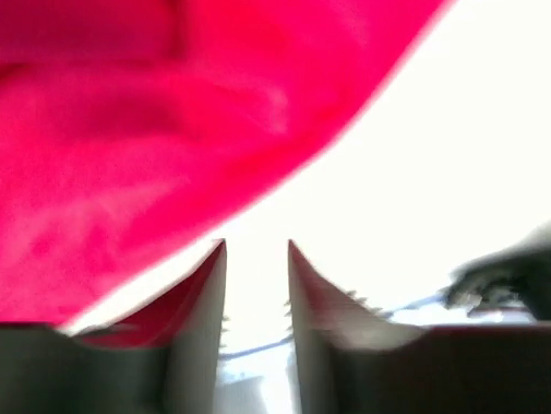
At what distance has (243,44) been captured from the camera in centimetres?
14.1

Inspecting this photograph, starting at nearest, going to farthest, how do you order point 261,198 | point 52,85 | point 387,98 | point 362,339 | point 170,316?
point 362,339 → point 170,316 → point 52,85 → point 387,98 → point 261,198

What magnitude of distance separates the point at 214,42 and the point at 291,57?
0.097 ft

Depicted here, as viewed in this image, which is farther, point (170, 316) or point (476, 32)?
point (476, 32)

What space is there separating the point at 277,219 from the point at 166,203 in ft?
0.21

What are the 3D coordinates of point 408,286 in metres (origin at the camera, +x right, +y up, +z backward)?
(0.114, -0.069, -0.372)

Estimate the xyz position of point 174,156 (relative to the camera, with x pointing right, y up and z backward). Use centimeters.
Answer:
(-4.2, 2.0, -17.1)

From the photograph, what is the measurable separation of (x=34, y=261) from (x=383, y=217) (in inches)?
7.71

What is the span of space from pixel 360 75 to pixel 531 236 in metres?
0.29

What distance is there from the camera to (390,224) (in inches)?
10.88

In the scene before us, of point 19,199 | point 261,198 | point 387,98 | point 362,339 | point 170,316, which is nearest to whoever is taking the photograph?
point 362,339

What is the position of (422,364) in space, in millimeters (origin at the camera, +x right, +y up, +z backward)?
(14, -16, -42)

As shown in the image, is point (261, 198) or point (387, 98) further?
point (261, 198)

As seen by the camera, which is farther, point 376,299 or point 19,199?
point 19,199

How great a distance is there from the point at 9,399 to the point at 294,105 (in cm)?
14.7

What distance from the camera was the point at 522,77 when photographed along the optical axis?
0.671 ft

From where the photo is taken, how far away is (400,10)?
150 mm

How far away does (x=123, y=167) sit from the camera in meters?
0.17

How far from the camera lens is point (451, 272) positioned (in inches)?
14.83

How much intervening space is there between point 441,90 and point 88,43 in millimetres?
149

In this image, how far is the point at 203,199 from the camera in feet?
0.65

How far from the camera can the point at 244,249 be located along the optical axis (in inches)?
9.60

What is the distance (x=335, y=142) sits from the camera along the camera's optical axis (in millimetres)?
197
